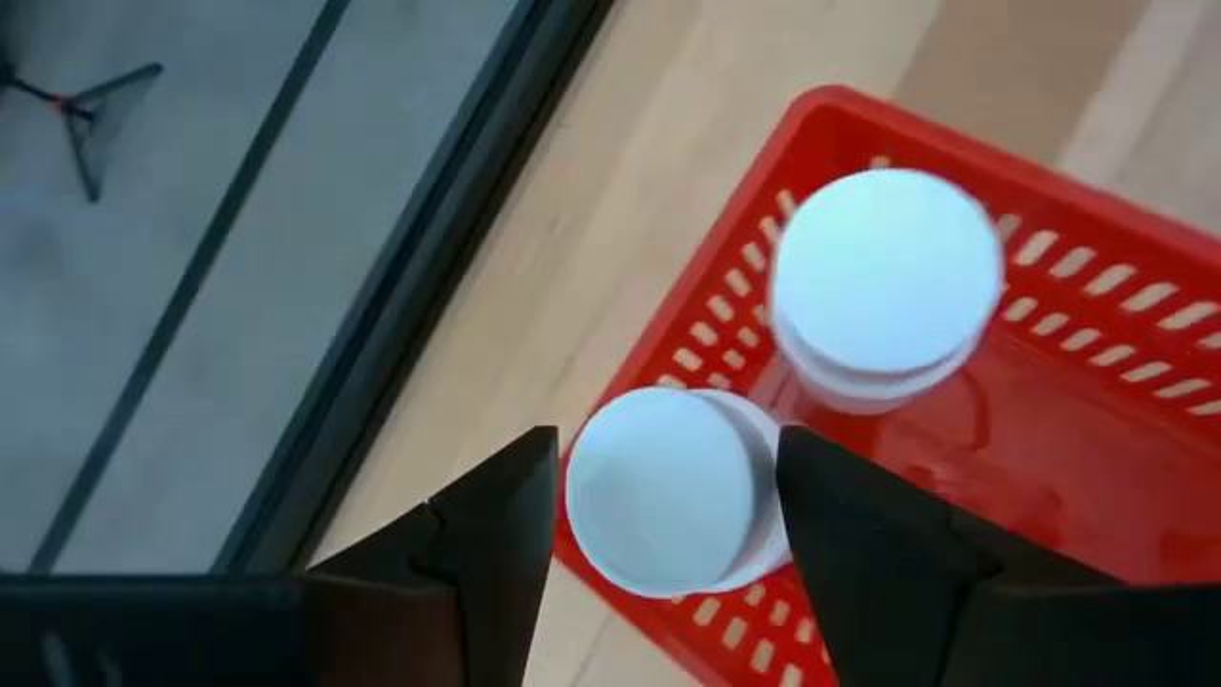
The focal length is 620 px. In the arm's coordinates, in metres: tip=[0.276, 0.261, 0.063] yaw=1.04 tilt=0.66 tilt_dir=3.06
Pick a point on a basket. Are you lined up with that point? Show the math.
Basket: pixel (1061, 437)
Going straight down, the gripper lands at: (673, 458)
Offset right in the picture ≈ 0.079 m
Offset up in the picture ≈ 0.006 m
Picture right, in the arm's axes = (cos(yaw), sin(yaw)) = (cos(1.04), sin(1.04)) = (0.506, 0.862)
Picture up, in the arm's axes = (-sin(yaw), cos(yaw)) = (-0.862, 0.506)
Move = offset right · picture right + offset up · picture up = 0.079 · (0.506, 0.862) + 0.006 · (-0.862, 0.506) = (0.035, 0.071) m
New position = tip + move = (0.276, 0.261) + (0.035, 0.071) = (0.311, 0.332) m
Length of the move = √(0.035² + 0.071²) = 0.079 m
Lined up (within 0.02 m)? 0.079 ≥ 0.02, so no
